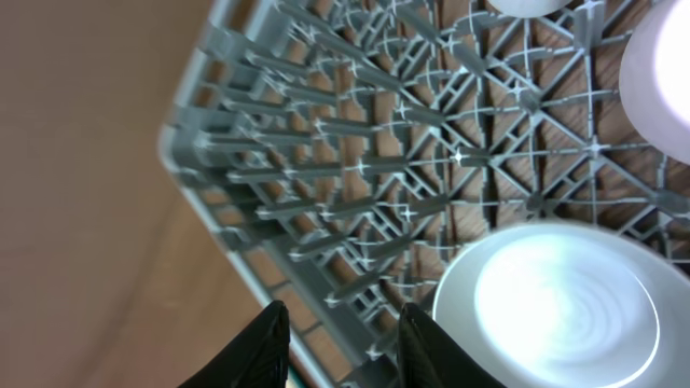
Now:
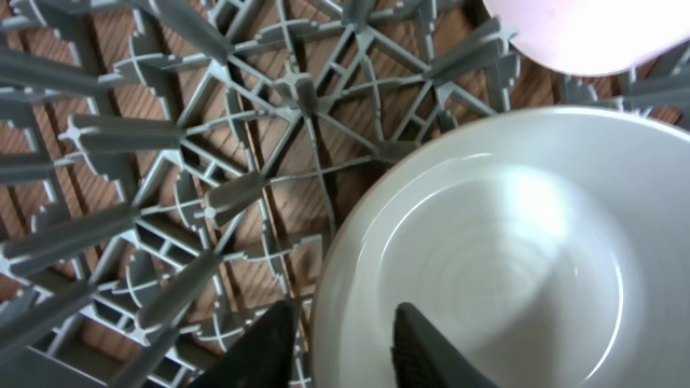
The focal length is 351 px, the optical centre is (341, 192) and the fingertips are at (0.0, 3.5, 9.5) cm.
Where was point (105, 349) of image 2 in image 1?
[341, 274]
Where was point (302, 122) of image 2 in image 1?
[480, 169]
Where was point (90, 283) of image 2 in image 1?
[344, 235]
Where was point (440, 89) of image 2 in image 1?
[593, 161]
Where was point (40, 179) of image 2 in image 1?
[336, 176]
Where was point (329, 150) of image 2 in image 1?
[499, 188]
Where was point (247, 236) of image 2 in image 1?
[432, 232]
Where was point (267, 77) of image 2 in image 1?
[464, 137]
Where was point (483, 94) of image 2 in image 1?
[646, 168]
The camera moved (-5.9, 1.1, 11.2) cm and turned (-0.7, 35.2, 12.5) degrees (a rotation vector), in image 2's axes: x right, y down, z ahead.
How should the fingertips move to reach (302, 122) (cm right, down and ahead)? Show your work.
In image 1: (480, 169)
Lens distortion: small
With the camera's turn undone = (480, 169) rotated by (0.7, -35.2, -12.5) degrees = (249, 161)
Shift in x = 249 - 302 = -53 px
Pixels from centre = 249 - 341 = -92 px
Depth = (focal length × move right - pixels from centre × move ahead) / shift = (351 × (-5.9) - (-92) × 11.2) / (-53) = (-2070.9 - (-1030.4)) / (-53) = -1040.5 / (-53) = 19.6 cm
Right of the camera = (x - centre x) × depth / focal length = (302 - 341) × 19.6 / 351 = -2.2 cm
Down from the camera = (y - centre y) × depth / focal length = (122 - 192) × 19.6 / 351 = -3.9 cm
Offset = (right, down, depth) - fingertips = (-2.2, -3.9, 19.6) - (0.0, 3.5, 9.5) = (-2.2, -7.4, 10.1) cm
Between the fingers? no
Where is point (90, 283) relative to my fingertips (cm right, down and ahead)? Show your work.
In image 1: (344, 235)
Lens distortion: small, but the point shifts too little to triangulate reliably
Depth by eye ≈ 20.3 cm
Right of the camera ≈ -14.8 cm
Down from the camera ≈ 5.4 cm
Offset = (right, down, depth) - fingertips = (-14.8, 5.4, 20.3) - (0.0, 3.5, 9.5) = (-14.8, 1.9, 10.8) cm
Between the fingers? no
